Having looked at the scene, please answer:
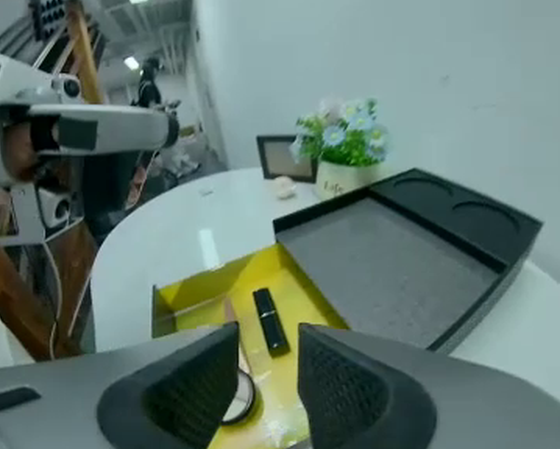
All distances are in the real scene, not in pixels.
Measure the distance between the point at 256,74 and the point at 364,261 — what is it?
1.167 meters

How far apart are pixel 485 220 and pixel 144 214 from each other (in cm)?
64.7

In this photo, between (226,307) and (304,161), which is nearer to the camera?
(226,307)

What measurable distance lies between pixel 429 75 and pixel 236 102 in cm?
153.2

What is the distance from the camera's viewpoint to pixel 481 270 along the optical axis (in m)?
0.186

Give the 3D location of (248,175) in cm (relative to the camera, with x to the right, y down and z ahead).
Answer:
(-8.7, -13.8, 64.6)

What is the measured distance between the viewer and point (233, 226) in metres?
0.429

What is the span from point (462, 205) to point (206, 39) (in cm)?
270.0

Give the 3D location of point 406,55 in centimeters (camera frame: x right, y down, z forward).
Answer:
(23.3, -30.3, 34.2)

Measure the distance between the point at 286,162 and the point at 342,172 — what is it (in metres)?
0.179

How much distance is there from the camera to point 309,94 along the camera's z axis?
2.262 feet

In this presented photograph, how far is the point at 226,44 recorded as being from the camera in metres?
1.356

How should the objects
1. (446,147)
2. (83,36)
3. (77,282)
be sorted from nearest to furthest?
(446,147), (77,282), (83,36)

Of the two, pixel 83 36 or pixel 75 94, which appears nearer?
pixel 75 94

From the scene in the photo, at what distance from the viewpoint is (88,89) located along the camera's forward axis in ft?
5.255

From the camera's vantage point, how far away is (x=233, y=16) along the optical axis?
1076 mm

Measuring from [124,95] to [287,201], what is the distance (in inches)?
189.33

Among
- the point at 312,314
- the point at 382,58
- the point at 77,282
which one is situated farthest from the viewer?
the point at 77,282

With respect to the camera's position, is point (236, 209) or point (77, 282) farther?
point (77, 282)

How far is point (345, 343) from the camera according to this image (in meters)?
0.090

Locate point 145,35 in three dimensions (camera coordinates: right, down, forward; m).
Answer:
(-2.162, -3.072, 2.821)

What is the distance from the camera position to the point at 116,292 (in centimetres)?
31.1

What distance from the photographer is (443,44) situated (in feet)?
0.889
